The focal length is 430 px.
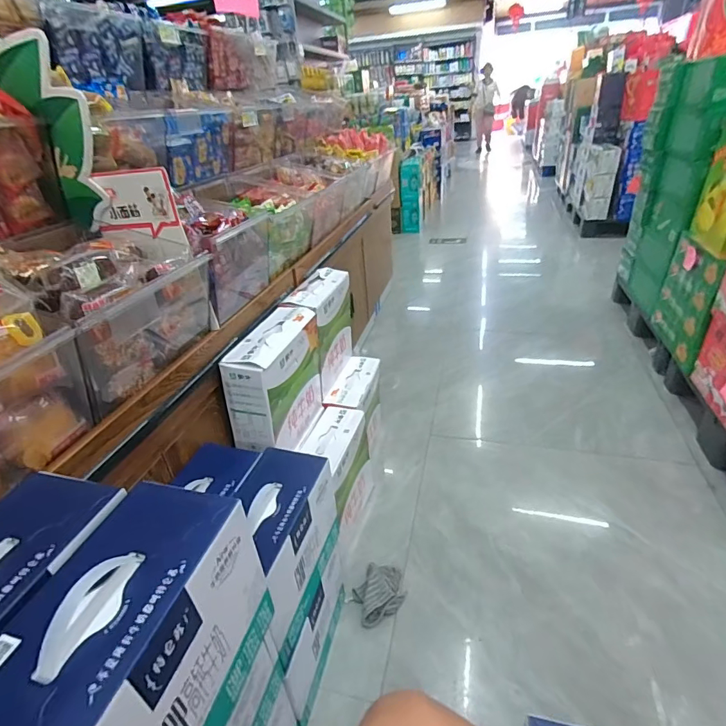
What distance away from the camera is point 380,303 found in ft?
6.932

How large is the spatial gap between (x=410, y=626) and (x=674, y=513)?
728 mm

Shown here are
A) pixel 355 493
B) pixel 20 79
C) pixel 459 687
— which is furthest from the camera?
pixel 355 493

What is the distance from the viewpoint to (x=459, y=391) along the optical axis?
5.171 ft

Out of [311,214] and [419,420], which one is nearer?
[311,214]

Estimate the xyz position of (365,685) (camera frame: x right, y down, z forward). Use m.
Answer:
(0.006, 0.630, 0.838)

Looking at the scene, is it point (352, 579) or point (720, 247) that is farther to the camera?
point (720, 247)

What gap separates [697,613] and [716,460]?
498 millimetres

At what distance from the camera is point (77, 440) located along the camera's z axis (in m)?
0.580

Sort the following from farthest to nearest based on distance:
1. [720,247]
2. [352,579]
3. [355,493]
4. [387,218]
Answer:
[387,218] → [720,247] → [355,493] → [352,579]

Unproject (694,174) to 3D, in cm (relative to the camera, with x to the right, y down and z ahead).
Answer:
(110.1, -62.5, 142.3)

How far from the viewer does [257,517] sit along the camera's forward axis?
0.672 meters

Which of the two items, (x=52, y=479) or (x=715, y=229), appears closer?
(x=52, y=479)

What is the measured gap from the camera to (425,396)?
61.82 inches

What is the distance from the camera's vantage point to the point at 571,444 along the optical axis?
1.302 m

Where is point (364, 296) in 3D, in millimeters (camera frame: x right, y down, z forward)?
(7, -280, 1808)

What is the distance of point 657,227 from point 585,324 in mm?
526

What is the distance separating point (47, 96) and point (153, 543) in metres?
0.689

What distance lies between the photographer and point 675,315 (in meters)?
1.448

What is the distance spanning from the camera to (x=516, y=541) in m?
1.060

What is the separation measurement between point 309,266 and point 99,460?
77.5cm

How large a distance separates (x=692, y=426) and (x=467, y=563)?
0.859 metres

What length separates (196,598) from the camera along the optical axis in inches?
15.54
